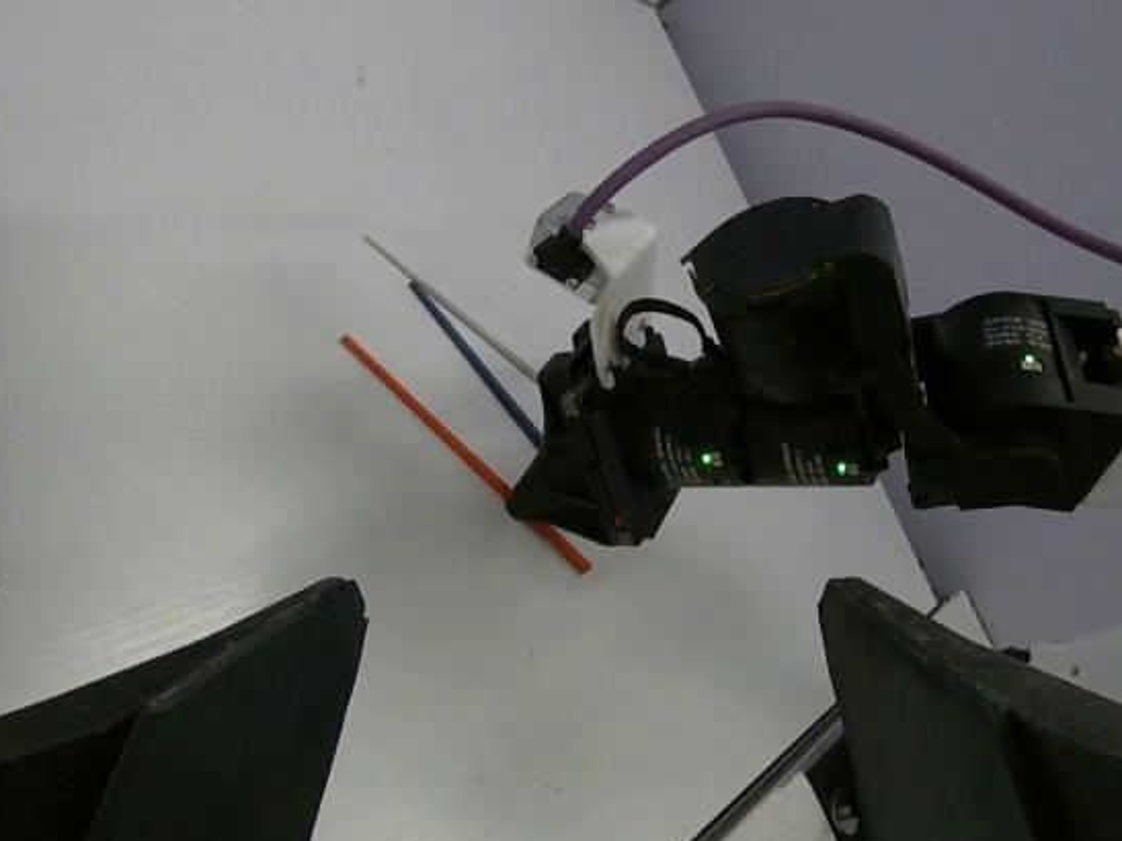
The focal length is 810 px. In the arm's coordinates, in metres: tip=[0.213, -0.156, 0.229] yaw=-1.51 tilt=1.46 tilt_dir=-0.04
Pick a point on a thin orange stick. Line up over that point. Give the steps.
Thin orange stick: at (372, 364)
Spot straight below the gripper: (194, 778)
Offset right in the picture: about 0.035 m
Offset up in the picture: about 0.211 m
Picture right, in the arm's axes = (cos(yaw), sin(yaw)) = (cos(-1.51), sin(-1.51)) = (0.061, -0.998)
Picture up, in the arm's axes = (-sin(yaw), cos(yaw)) = (0.998, 0.061)
Move = offset right * picture right + offset up * picture up = 0.035 * (0.061, -0.998) + 0.211 * (0.998, 0.061) = (0.213, -0.022) m
Goal = tip + move = (0.213, -0.156) + (0.213, -0.022) = (0.426, -0.178) m
Distance to move = sqrt(0.213^2 + (-0.022)^2) = 0.214 m
Lined up before moving (within 0.02 m)? 0.214 >= 0.02, so no
